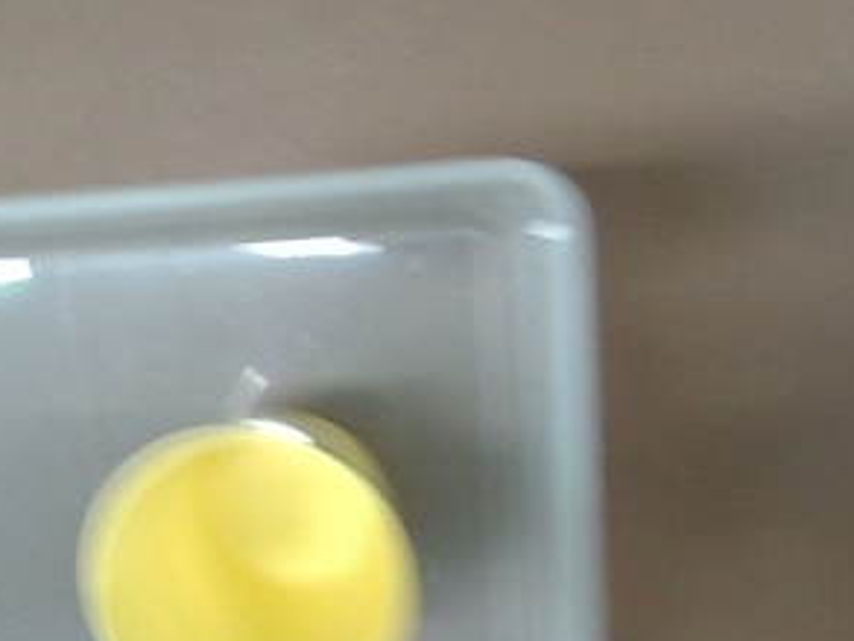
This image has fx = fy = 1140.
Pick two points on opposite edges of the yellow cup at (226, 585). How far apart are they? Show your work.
Physical span ≈ 7.9 cm
Opposite edges: (83, 600), (412, 566)
Apparent span = √((412 - 83)² + (600 - 566)²) = 331 px
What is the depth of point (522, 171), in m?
0.232
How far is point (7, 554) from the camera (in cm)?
35.7
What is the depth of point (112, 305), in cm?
34.1
